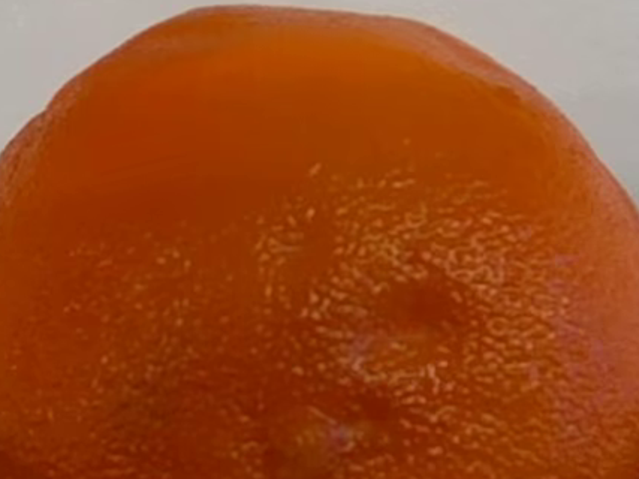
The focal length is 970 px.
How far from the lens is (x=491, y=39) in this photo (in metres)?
0.172

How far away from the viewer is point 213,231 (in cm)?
7.6

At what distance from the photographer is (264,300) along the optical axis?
0.074 meters

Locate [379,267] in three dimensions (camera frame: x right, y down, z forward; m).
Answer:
(0.004, 0.002, 0.076)

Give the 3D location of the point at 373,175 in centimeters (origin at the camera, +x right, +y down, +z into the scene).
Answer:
(0.4, -0.5, 7.8)

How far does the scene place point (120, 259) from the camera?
0.253 feet

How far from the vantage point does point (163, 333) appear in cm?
7.5

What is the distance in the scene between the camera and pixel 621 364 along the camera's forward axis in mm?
85

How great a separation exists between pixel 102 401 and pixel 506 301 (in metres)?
0.033

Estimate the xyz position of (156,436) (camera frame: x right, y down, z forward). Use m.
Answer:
(-0.013, 0.016, 0.075)

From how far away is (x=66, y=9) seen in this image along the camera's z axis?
6.67 inches

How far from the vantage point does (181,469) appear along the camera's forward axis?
75 mm

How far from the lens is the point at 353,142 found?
79mm
